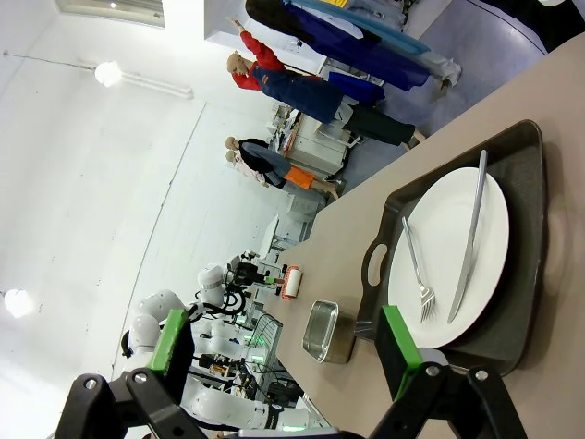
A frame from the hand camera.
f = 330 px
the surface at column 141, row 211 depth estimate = 4.74 metres.
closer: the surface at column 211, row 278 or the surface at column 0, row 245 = The surface at column 211, row 278.
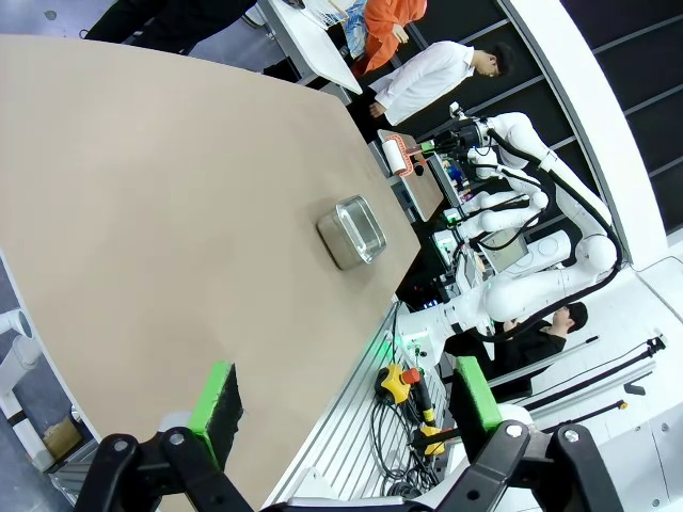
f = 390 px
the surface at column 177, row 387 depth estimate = 0.33 metres.
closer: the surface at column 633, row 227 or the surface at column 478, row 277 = The surface at column 478, row 277.
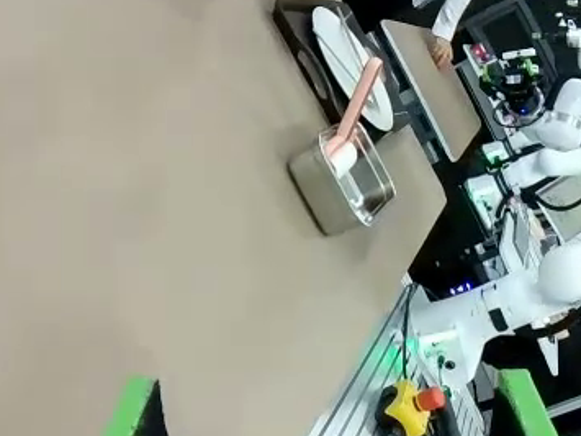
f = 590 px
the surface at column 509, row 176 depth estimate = 2.23 metres.
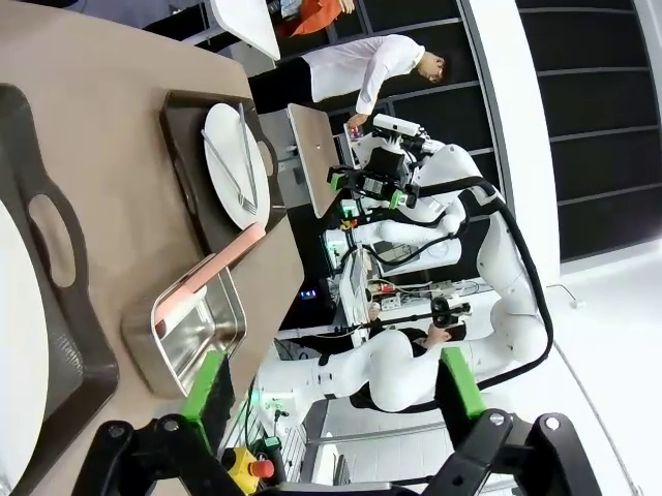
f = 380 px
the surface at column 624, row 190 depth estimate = 3.98 metres.
